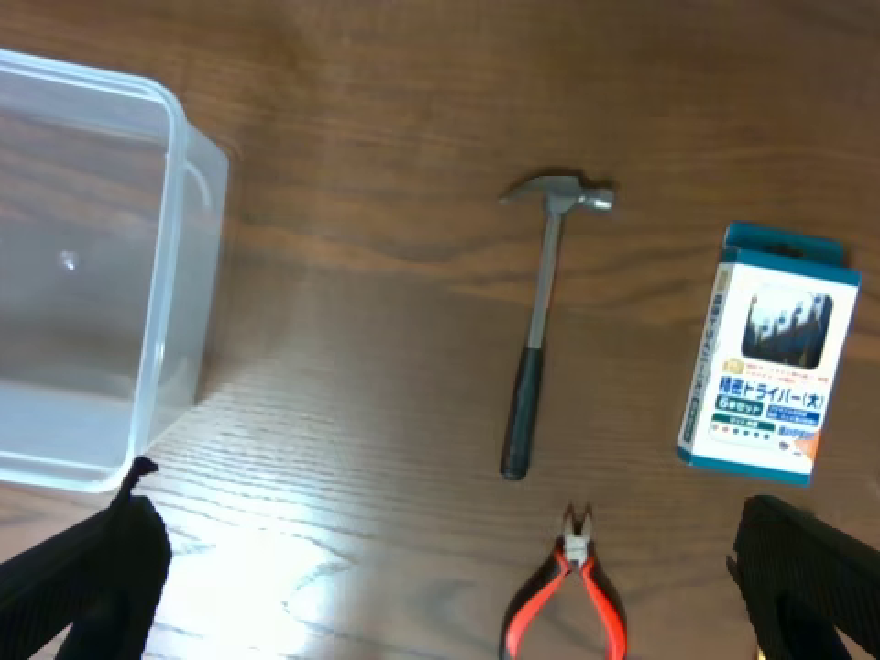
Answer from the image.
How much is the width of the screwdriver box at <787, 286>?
3.1 in

